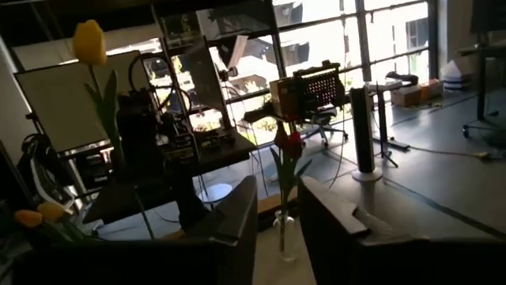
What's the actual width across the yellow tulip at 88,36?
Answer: approximately 0.032 m
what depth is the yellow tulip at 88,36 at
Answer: approximately 0.294 m
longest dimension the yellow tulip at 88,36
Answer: approximately 0.050 m
